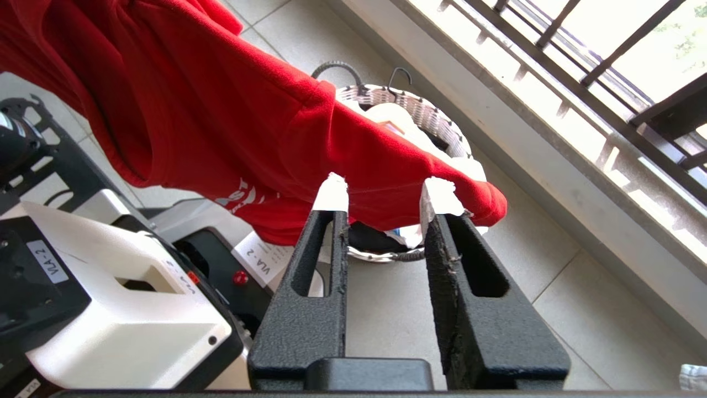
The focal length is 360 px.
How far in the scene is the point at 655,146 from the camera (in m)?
0.735

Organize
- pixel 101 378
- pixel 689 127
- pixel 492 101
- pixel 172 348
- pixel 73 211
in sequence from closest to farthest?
pixel 101 378, pixel 172 348, pixel 73 211, pixel 689 127, pixel 492 101

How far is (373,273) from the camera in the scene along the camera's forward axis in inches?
37.21

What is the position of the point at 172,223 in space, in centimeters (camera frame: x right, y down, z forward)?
(-38.5, 5.0, 75.3)

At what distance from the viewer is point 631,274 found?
928mm

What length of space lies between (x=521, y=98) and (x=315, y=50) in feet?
2.237

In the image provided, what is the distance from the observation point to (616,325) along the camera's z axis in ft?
3.124

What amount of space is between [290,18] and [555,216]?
3.463 feet

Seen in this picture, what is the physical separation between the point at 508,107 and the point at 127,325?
88.5 cm

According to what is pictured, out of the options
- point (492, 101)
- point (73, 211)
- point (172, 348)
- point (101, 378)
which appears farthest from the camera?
point (492, 101)

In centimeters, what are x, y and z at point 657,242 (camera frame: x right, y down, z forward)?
(67.5, 9.7, 78.9)

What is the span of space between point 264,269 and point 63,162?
378 millimetres

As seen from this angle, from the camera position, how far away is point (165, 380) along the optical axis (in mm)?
453

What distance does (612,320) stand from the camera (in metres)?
0.956

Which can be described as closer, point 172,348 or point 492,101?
point 172,348

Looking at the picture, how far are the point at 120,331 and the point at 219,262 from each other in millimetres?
456

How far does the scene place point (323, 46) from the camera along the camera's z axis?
1.189 meters

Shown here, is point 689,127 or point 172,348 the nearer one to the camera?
point 172,348

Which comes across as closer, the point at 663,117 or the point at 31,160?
the point at 31,160

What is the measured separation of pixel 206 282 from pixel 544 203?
0.910m

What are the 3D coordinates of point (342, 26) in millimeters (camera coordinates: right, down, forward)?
(-42, -588, 1213)

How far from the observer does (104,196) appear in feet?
1.711

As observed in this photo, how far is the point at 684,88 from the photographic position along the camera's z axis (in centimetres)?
63.2
